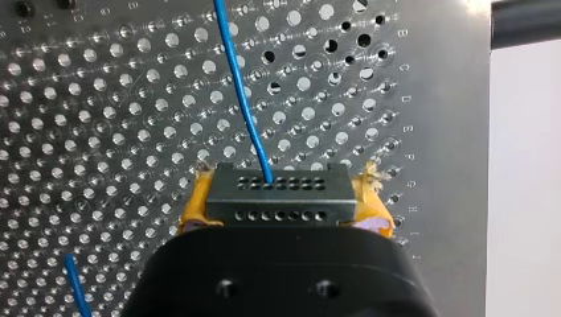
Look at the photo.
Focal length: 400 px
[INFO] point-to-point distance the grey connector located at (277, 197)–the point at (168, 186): 20.7 cm
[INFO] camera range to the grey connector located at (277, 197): 11.4 cm
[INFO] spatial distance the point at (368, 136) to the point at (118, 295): 25.8 cm
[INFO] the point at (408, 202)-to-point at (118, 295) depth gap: 7.0 cm
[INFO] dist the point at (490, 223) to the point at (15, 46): 37.0 cm
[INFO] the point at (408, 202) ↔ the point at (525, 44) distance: 12.9 cm
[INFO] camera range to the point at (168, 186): 30.3 cm
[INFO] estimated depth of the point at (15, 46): 27.5 cm
